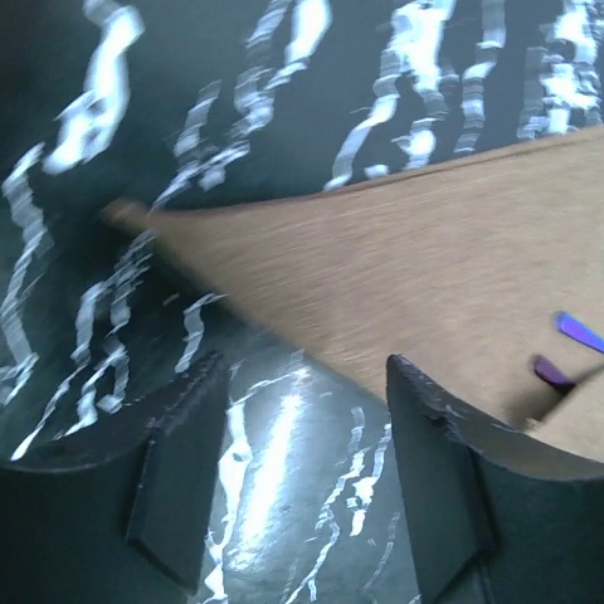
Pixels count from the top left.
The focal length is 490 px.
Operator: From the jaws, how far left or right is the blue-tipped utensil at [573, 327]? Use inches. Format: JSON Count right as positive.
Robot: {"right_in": 6.0}
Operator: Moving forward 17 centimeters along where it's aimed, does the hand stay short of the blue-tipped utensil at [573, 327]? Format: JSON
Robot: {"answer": false}
